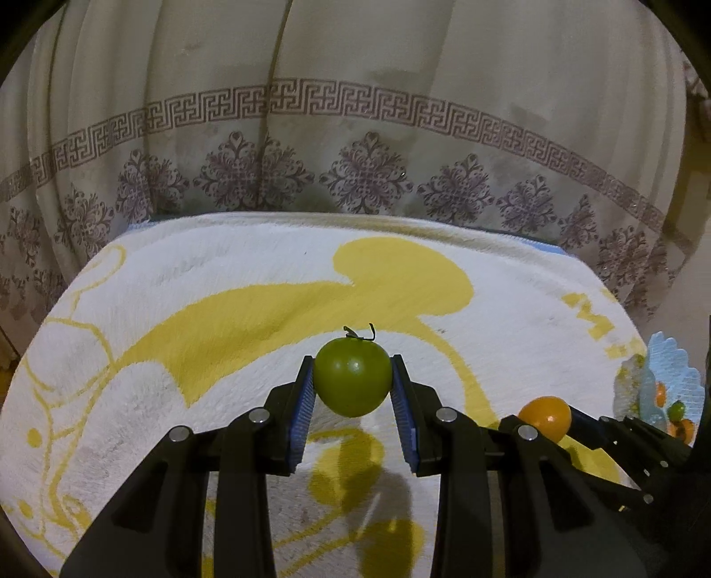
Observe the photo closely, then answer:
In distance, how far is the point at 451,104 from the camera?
0.978ft

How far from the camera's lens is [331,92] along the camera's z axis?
281mm

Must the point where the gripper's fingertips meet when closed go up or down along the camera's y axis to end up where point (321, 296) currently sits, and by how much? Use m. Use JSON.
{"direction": "up", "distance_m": 0.031}

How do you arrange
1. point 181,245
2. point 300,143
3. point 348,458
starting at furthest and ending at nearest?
1. point 300,143
2. point 181,245
3. point 348,458

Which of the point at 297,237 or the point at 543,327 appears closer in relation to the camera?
the point at 543,327

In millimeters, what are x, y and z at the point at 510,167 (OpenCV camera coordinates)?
(263, -208, 365)

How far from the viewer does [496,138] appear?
329mm

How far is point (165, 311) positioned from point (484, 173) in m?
0.46

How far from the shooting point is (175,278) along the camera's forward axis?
0.23 m

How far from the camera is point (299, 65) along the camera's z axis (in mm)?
246

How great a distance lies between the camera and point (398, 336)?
21.8cm

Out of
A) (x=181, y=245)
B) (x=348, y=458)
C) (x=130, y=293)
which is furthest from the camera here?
(x=181, y=245)

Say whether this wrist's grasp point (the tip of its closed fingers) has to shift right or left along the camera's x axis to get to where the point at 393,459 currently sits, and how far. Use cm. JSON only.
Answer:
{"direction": "right", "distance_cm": 2.6}

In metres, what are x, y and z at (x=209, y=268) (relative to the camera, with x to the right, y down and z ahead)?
(-0.142, -0.025, 0.247)

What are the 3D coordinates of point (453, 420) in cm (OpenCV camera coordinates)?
(3.0, 3.8, 7.1)

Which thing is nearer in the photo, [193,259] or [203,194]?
[193,259]

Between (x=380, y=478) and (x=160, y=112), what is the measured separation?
49.0cm

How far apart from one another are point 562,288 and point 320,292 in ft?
1.00

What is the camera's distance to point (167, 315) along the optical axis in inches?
7.64

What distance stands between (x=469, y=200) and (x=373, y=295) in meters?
0.28

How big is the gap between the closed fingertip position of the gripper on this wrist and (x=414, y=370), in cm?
8.4

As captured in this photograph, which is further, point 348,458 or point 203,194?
point 203,194

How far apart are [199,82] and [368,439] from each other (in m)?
0.45

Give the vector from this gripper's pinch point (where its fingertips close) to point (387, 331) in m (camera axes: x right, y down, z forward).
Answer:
(0.029, -0.003, 0.090)

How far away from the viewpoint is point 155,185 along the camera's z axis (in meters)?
0.34

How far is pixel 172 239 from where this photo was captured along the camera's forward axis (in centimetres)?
27.4

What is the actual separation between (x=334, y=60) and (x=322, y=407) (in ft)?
1.24
